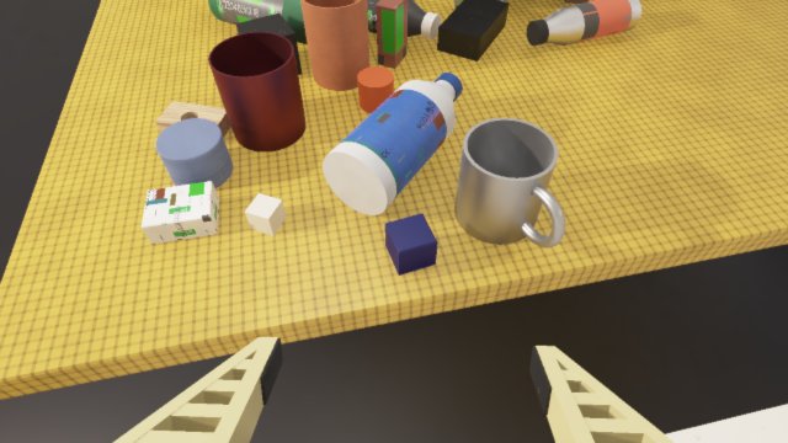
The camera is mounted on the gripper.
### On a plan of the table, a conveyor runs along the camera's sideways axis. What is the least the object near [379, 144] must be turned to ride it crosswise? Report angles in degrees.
33°

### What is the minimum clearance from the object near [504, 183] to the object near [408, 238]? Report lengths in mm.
38 mm

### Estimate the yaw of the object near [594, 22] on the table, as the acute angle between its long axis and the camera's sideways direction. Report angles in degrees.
21°

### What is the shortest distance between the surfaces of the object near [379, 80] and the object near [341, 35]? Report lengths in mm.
18 mm

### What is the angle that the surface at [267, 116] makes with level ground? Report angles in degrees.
89°

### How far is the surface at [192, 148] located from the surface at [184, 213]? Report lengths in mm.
64 mm

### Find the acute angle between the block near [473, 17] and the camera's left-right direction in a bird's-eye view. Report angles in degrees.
61°

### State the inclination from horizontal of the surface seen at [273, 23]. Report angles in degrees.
0°

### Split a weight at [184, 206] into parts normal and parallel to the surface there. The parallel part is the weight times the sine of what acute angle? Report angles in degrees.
0°

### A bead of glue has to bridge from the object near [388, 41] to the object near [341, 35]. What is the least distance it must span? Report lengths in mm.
13 mm

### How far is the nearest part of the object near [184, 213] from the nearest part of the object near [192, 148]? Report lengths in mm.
11 mm

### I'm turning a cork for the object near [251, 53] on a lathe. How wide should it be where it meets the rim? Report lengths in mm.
76 mm

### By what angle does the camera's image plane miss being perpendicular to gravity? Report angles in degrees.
40°

